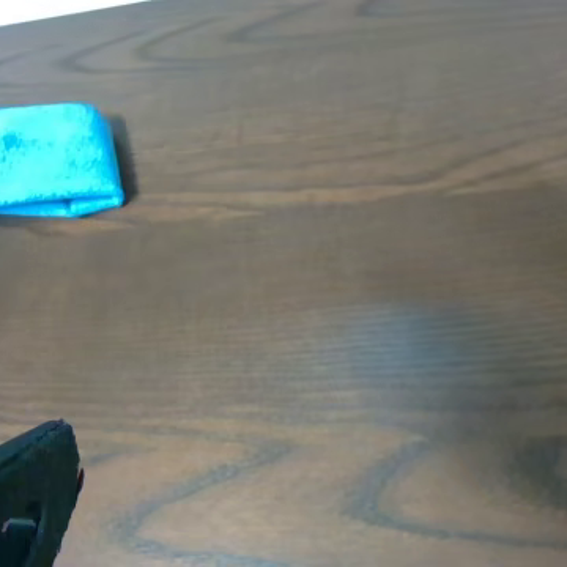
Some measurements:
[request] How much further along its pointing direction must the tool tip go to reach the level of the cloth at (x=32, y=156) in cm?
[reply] 33.5 centimeters.
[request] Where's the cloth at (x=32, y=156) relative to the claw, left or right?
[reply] Left.
